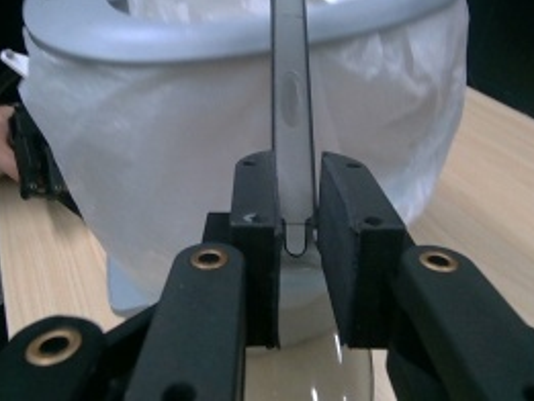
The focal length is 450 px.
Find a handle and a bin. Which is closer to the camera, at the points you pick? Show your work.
Handle: pixel (291, 84), depth ≈ 11.8 cm
Bin: pixel (230, 115), depth ≈ 17.5 cm
Depths: 11.8 < 17.5
Answer: handle
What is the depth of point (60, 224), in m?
0.43
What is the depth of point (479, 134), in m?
0.51
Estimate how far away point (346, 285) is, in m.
0.08
